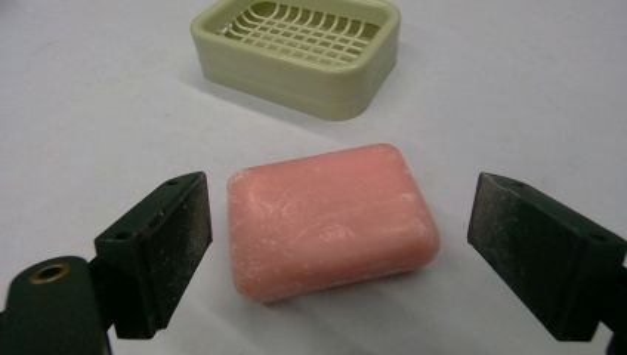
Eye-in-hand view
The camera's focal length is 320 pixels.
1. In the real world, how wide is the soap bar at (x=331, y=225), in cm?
5.3 cm or so.
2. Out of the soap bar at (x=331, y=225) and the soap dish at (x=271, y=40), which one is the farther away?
The more distant is the soap dish.
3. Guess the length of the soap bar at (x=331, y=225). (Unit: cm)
Probably 7.4 cm.
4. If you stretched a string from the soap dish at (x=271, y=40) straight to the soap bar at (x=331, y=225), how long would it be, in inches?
Around 6.0 in, point to point.
